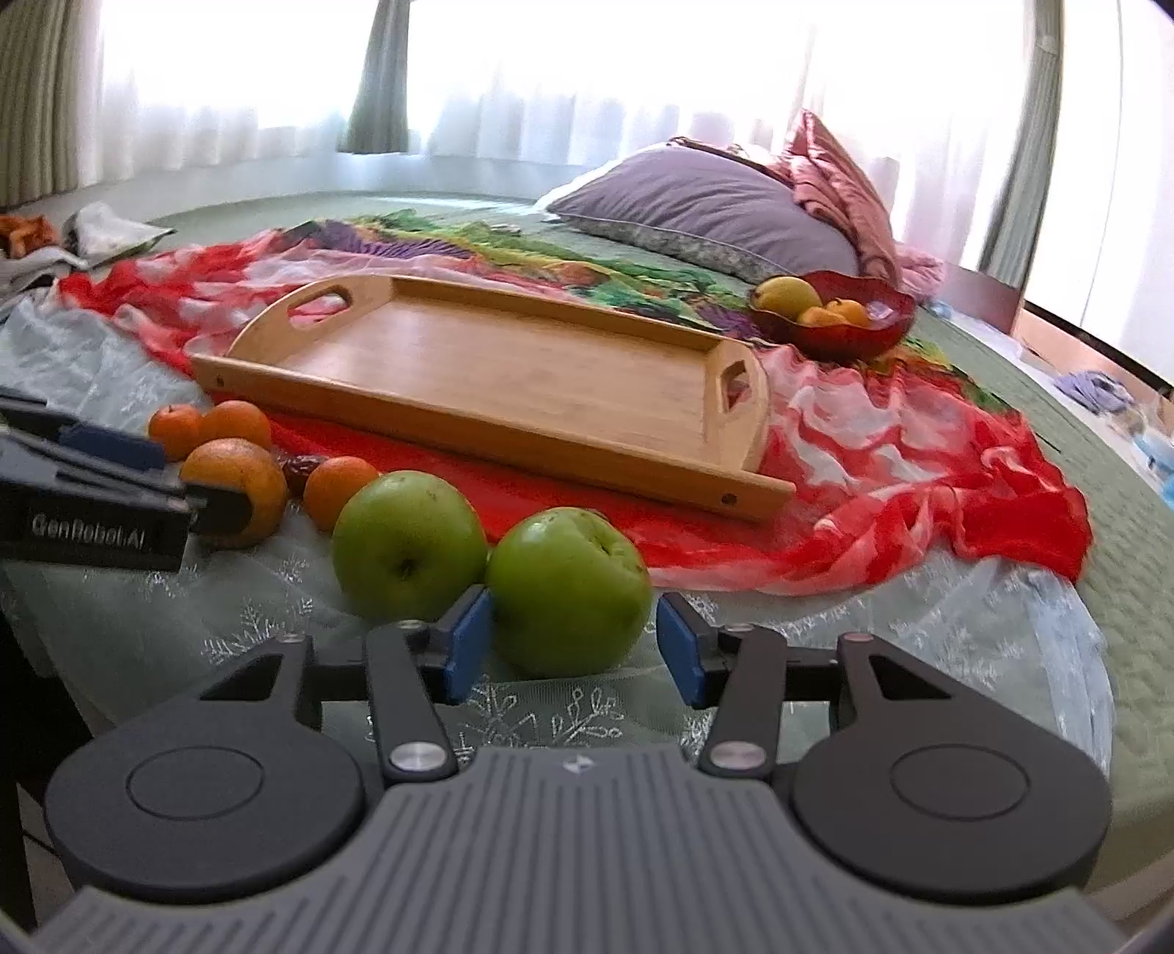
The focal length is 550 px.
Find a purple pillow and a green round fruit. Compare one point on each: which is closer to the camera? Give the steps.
Purple pillow: pixel (706, 210), depth ≈ 96.0 cm
Green round fruit: pixel (569, 581), depth ≈ 16.0 cm
Compare the depths: 16.0 < 96.0
Closer to the camera: green round fruit
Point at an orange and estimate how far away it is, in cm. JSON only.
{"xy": [336, 478], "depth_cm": 21.1}
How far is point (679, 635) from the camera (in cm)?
10.8
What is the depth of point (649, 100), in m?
1.440
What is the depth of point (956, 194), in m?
1.288
